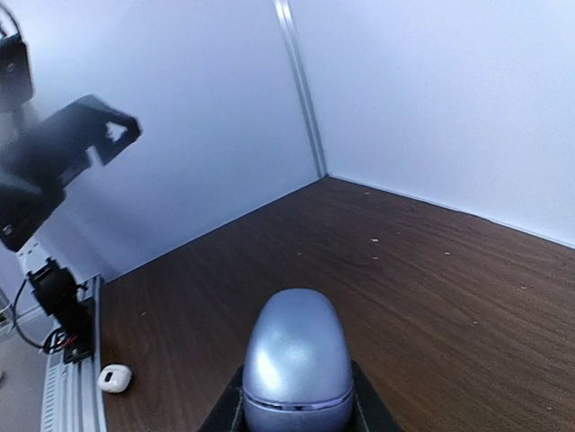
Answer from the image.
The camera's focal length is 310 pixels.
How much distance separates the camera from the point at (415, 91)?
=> 0.556m
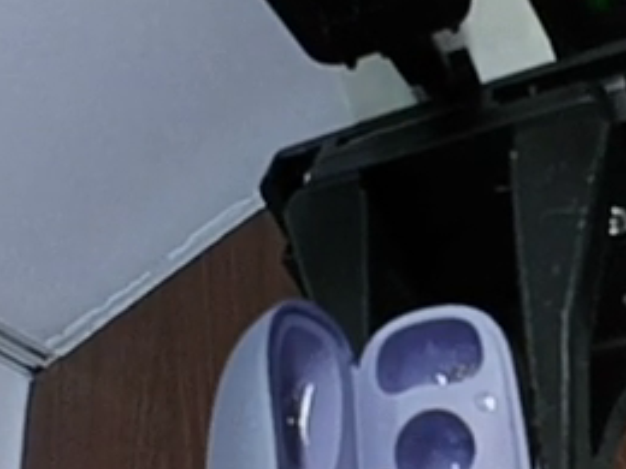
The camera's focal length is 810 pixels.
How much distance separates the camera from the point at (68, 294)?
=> 0.886m
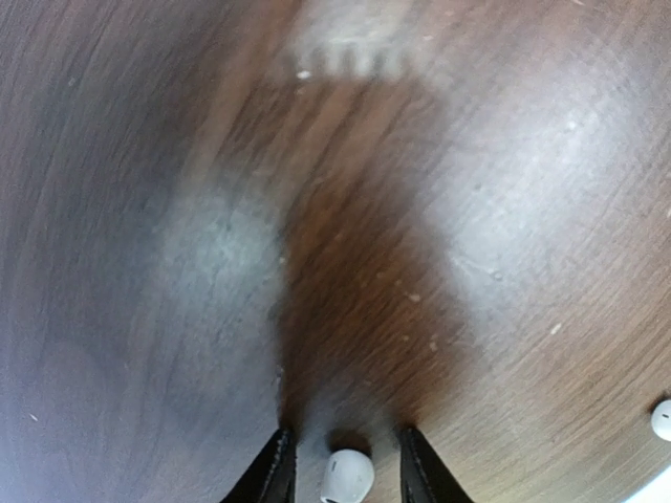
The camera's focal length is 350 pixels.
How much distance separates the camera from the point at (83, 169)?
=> 0.062m
